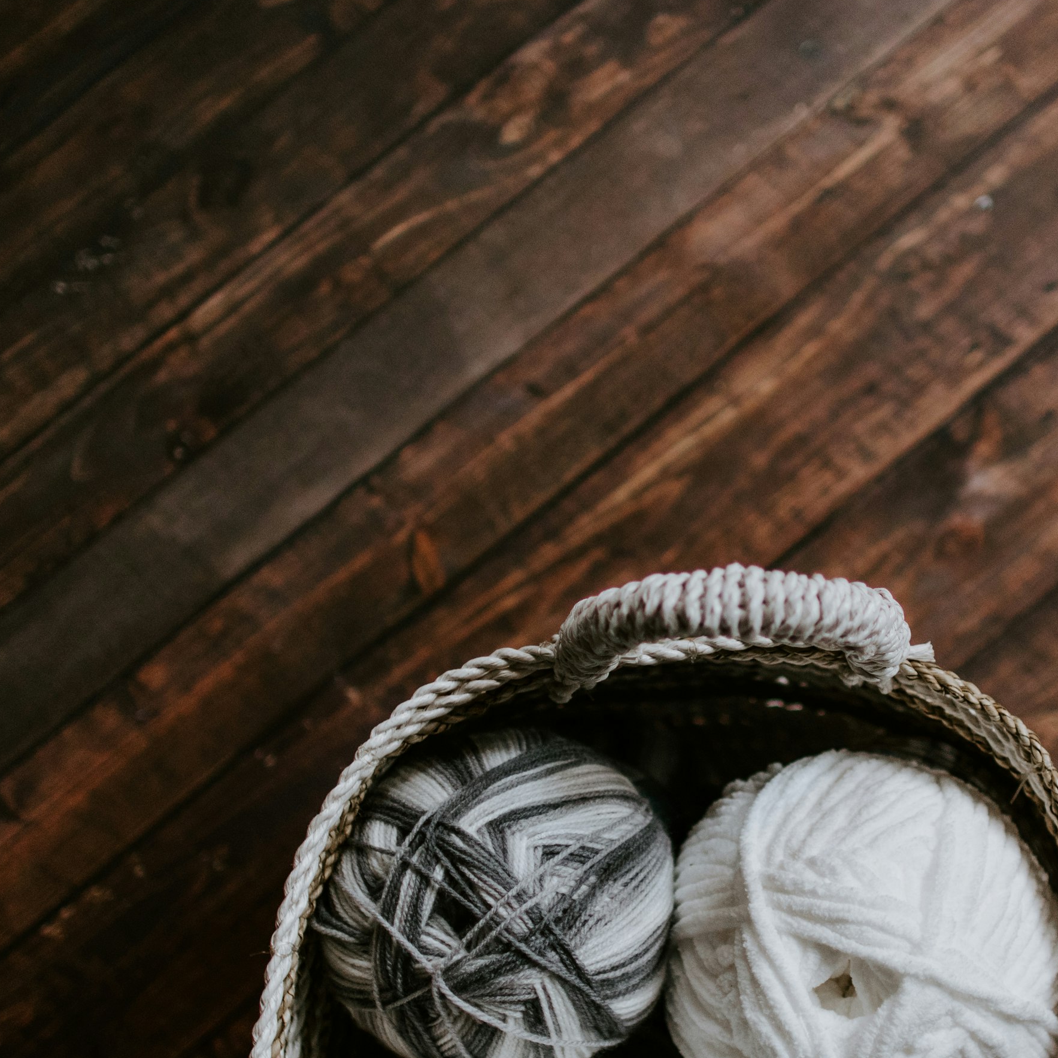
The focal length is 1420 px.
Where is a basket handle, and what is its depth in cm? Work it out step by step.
Position in the image: (737, 622)
Endpoints: (561, 625), (902, 618)
Span in pixels = sqrt((902 - 561)**2 + (625 - 618)**2) = 341 px
Real span ~ 8.7 cm
Distance = focal length * real span / span in pixels = 1420 * 8.7 / 341 = 36.2 cm
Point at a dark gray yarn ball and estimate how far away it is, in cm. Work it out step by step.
Position in the image: (502, 904)
Endpoints: (336, 994), (660, 821)
Span in pixels = sqrt((660 - 336)**2 + (994 - 821)**2) = 367 px
Real span ~ 11.1 cm
Distance = focal length * real span / span in pixels = 1420 * 11.1 / 367 = 42.9 cm
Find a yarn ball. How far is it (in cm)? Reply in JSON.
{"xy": [868, 960], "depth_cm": 41.7}
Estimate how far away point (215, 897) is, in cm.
57.5
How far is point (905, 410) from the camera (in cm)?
60.0
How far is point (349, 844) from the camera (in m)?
0.441
